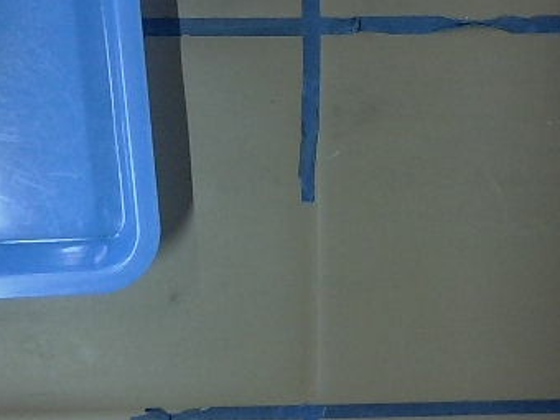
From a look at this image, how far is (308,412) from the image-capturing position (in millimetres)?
488

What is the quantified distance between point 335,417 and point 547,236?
174 millimetres

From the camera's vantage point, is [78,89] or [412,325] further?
[412,325]

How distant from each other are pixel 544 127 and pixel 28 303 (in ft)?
1.060

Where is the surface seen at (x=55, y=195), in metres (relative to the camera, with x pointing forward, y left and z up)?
(0.450, 0.130, 0.009)

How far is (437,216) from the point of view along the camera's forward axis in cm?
44.9

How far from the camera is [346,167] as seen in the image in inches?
17.38

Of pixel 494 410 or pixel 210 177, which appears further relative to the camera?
pixel 494 410

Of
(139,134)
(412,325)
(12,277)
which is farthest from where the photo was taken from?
(412,325)

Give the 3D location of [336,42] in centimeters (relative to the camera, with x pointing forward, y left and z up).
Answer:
(42.1, -3.2, 9.4)

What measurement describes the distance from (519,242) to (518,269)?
17 millimetres

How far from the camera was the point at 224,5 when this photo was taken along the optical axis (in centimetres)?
41.6

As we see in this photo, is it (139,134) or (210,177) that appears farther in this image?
(210,177)

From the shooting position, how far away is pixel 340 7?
1.362ft

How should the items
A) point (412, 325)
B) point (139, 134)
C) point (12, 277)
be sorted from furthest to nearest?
point (412, 325) → point (12, 277) → point (139, 134)

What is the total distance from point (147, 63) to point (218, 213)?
0.095 metres

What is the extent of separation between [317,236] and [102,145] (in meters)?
0.135

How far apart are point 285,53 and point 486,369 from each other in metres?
0.233

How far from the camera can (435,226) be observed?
0.451m

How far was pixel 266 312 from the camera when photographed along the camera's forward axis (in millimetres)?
468

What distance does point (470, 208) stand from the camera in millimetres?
447

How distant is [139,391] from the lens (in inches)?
19.10

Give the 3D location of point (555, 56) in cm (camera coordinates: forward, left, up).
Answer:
(42.1, -15.7, 8.7)
